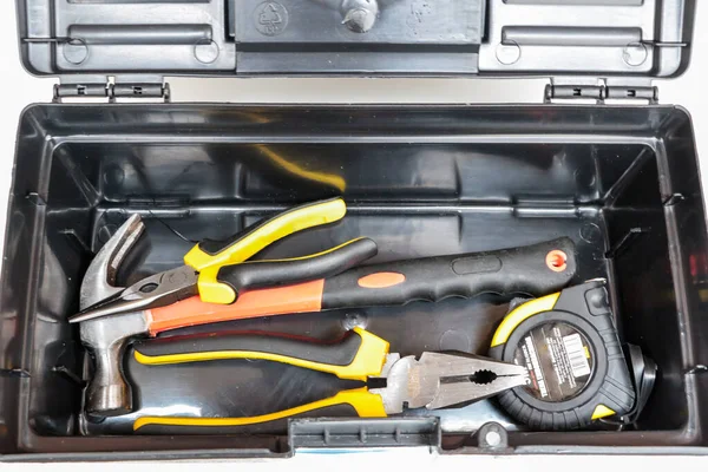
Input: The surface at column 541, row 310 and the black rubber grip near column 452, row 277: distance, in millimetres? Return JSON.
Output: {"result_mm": 50}
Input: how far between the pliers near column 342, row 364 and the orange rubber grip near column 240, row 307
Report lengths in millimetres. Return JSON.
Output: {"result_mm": 61}
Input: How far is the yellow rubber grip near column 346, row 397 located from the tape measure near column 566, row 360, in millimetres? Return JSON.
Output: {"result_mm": 118}
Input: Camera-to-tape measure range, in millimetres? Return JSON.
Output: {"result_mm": 614}
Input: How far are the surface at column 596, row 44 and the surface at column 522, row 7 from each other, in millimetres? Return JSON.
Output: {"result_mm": 43}
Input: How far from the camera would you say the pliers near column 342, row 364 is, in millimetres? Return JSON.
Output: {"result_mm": 596}
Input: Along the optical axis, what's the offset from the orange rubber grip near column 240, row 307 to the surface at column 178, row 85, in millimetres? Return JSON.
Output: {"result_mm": 121}
